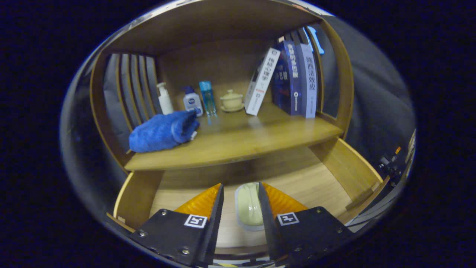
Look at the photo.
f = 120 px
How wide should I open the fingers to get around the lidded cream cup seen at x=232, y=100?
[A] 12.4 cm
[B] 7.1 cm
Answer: [B] 7.1 cm
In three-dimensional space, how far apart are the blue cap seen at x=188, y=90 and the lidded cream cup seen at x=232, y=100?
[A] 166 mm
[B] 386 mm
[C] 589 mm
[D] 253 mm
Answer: [A] 166 mm
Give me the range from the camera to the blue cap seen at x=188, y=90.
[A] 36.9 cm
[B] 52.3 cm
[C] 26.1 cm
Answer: [A] 36.9 cm
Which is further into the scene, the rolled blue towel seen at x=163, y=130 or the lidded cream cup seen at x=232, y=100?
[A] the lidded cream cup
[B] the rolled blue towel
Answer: [A] the lidded cream cup
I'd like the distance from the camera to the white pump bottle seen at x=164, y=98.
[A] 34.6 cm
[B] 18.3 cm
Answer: [A] 34.6 cm
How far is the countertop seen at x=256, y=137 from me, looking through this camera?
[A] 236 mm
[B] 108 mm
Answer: [A] 236 mm
